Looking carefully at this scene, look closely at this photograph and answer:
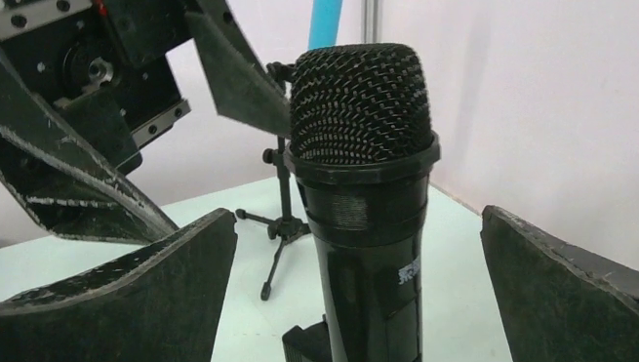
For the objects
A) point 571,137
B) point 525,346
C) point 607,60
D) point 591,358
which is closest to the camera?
point 591,358

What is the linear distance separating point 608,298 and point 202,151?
0.807 meters

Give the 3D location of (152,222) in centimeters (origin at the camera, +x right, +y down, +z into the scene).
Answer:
(-7.0, 1.7, 18.4)

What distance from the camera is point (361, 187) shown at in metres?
0.116

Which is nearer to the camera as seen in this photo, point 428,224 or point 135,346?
point 135,346

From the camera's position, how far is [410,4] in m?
0.759

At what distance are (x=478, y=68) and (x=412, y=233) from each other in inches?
23.86

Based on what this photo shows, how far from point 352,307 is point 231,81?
16.1cm

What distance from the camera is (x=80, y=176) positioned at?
180 mm

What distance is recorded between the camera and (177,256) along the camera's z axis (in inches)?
4.11

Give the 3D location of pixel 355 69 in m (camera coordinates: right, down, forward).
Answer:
(0.010, -0.030, 0.113)

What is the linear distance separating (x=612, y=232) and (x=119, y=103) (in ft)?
1.912

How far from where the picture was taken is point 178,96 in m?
0.274

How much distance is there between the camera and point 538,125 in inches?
22.88

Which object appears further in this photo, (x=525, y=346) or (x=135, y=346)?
(x=525, y=346)

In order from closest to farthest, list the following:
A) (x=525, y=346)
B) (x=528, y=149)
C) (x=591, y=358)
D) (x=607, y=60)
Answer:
(x=591, y=358) → (x=525, y=346) → (x=607, y=60) → (x=528, y=149)

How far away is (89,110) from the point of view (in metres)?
0.218

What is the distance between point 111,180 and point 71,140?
23mm

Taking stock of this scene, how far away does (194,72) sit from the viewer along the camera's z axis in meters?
0.754

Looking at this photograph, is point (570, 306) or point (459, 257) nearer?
point (570, 306)

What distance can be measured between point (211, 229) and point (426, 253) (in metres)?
0.540

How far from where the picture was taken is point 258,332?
511 mm

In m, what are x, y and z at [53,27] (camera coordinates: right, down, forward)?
(-0.125, -0.073, 0.208)
